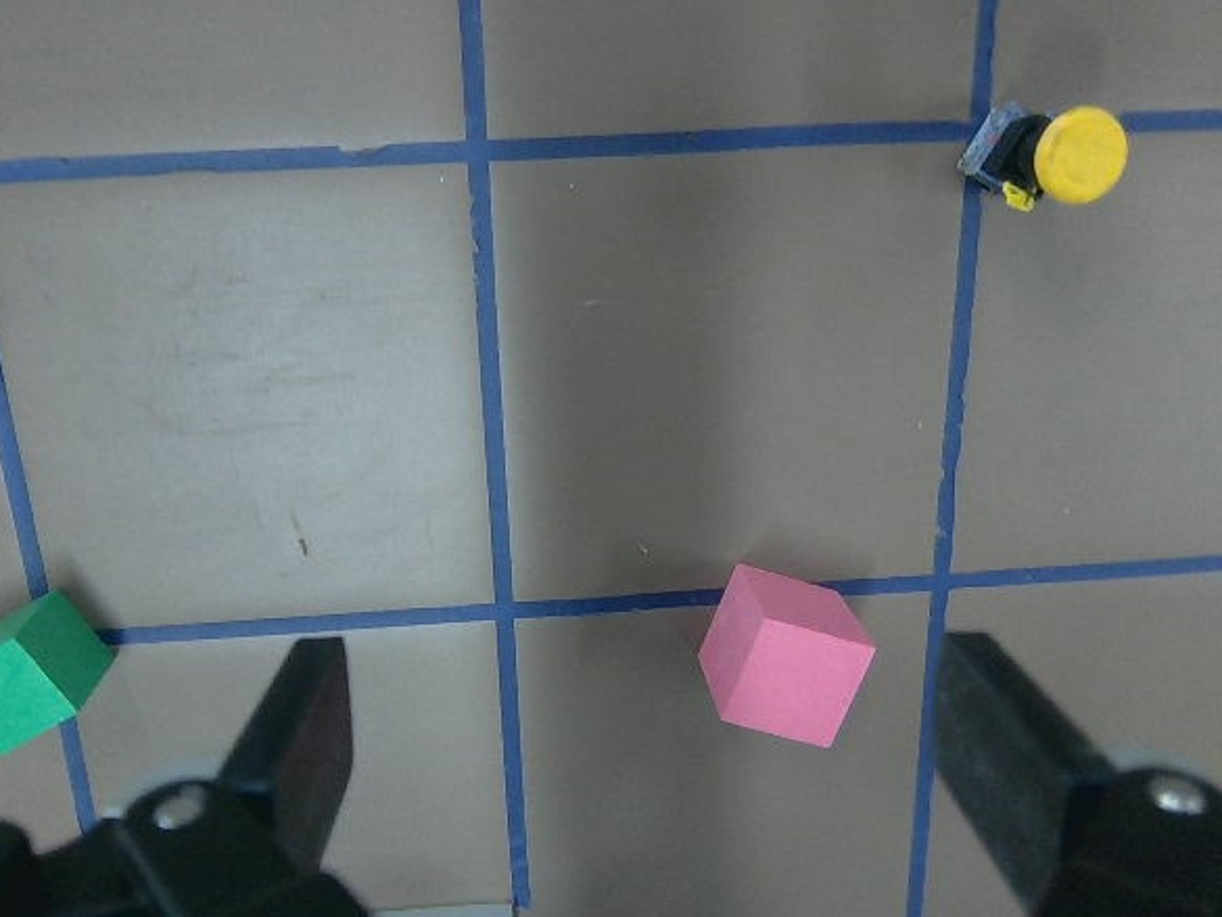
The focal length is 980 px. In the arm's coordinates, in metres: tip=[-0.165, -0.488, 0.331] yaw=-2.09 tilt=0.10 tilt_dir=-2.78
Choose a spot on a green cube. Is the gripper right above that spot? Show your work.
Green cube: at (32, 671)
Going straight down, the gripper lands at: (556, 312)
Gap right in the image ≈ -0.253 m
Gap up in the image ≈ -0.156 m
Image right, in the arm's axes = (cos(yaw), sin(yaw)) = (cos(-2.09), sin(-2.09)) = (-0.496, -0.868)
Image up, in the arm's axes = (-sin(yaw), cos(yaw)) = (0.868, -0.496)
Move = gap right × image right + gap up × image up = -0.253 × (-0.496, -0.868) + (-0.156) × (0.868, -0.496) = (-0.010, 0.297) m
Target = tip + move = (-0.165, -0.488) + (-0.010, 0.297) = (-0.175, -0.191) m
Distance to move = √((-0.010)² + 0.297²) = 0.297 m
Lined up (within 0.02 m)? 0.297 ≥ 0.02, so no
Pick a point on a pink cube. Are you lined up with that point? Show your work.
Pink cube: at (788, 654)
Going straight down, the gripper lands at: (556, 312)
Gap right in the image ≈ 0.107 m
Gap up in the image ≈ -0.160 m
Image right, in the arm's axes = (cos(yaw), sin(yaw)) = (cos(-2.09), sin(-2.09)) = (-0.496, -0.868)
Image up, in the arm's axes = (-sin(yaw), cos(yaw)) = (0.868, -0.496)
Move = gap right × image right + gap up × image up = 0.107 × (-0.496, -0.868) + (-0.160) × (0.868, -0.496) = (-0.192, -0.014) m
Target = tip + move = (-0.165, -0.488) + (-0.192, -0.014) = (-0.357, -0.502) m
Distance to move = √((-0.192)² + (-0.014)²) = 0.193 m
Lined up (within 0.02 m)? 0.193 ≥ 0.02, so no
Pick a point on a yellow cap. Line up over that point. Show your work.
Yellow cap: at (1085, 145)
Going straight down, the gripper lands at: (556, 312)
Gap right in the image ≈ 0.213 m
Gap up in the image ≈ 0.076 m
Image right, in the arm's axes = (cos(yaw), sin(yaw)) = (cos(-2.09), sin(-2.09)) = (-0.496, -0.868)
Image up, in the arm's axes = (-sin(yaw), cos(yaw)) = (0.868, -0.496)
Move = gap right × image right + gap up × image up = 0.213 × (-0.496, -0.868) + 0.076 × (0.868, -0.496) = (-0.040, -0.223) m
Target = tip + move = (-0.165, -0.488) + (-0.040, -0.223) = (-0.205, -0.711) m
Distance to move = √((-0.040)² + (-0.223)²) = 0.227 m
Lined up before the move (within 0.02 m)? 0.227 ≥ 0.02, so no
